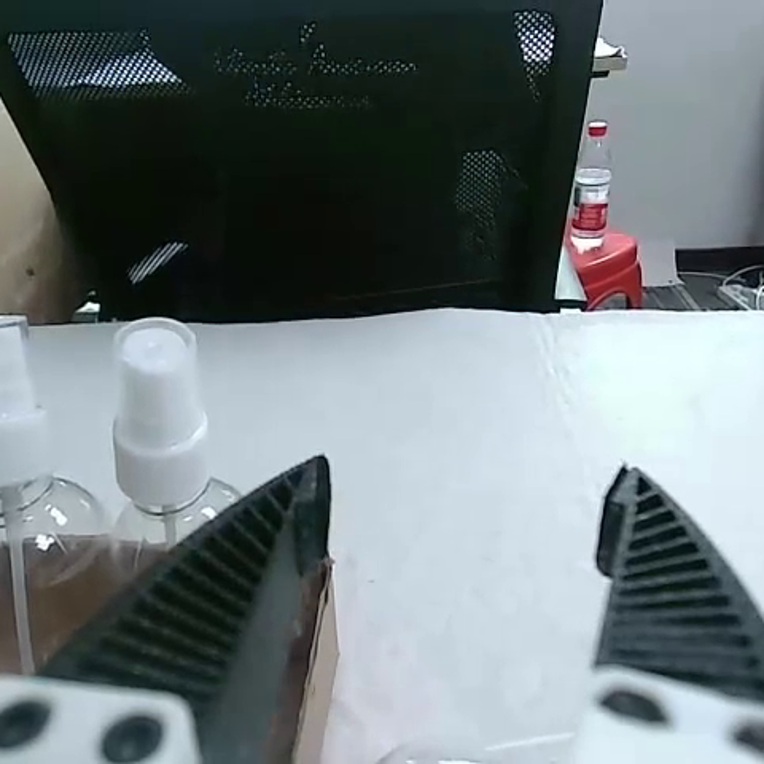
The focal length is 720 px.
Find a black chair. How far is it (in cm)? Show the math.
Location: (293, 144)
Edge pixels: (34, 161), (575, 161)
Apparent span = 575 - 34 = 541 px
Real span ~ 41.2 cm
Distance from the camera = focal length * real span / apparent span = 720 * 41.2 / 541 = 54.8 cm
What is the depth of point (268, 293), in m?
0.632
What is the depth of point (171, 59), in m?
0.489
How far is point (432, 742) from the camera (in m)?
0.237
